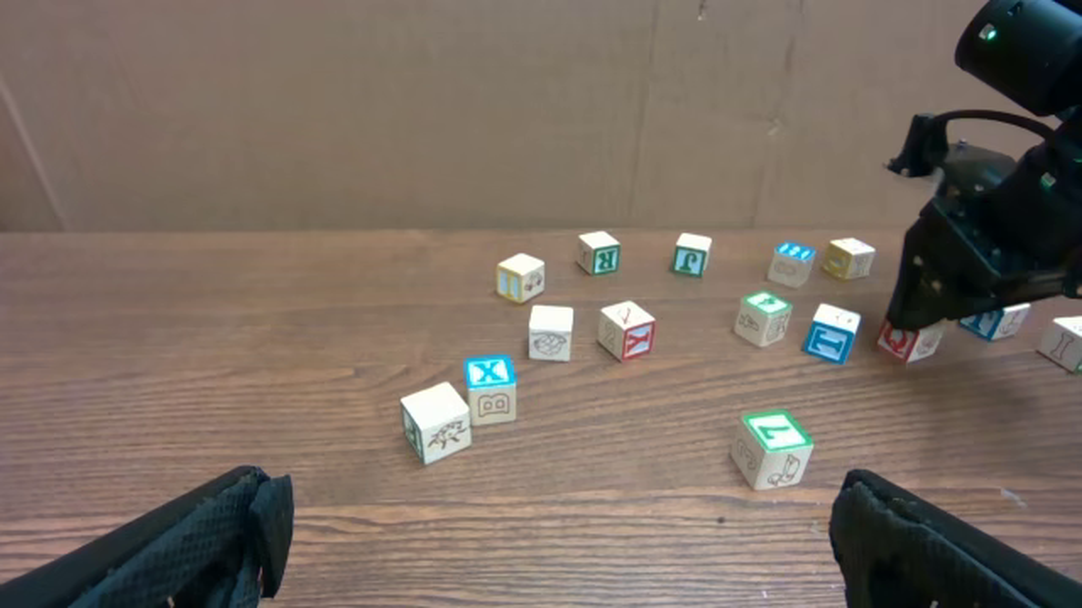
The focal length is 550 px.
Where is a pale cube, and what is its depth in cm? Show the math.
Location: (765, 314)
Edge pixels: (752, 342), (771, 295)
Span in the image = √((771 − 752)² + (342 − 295)²) = 51 px
Real span ≈ 4.0 cm
Distance = focal length × real span ÷ span in the image = 550 × 4.0 ÷ 51 = 43.1 cm
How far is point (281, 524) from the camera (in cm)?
10.1
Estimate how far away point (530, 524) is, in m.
0.28
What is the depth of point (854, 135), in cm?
59.2
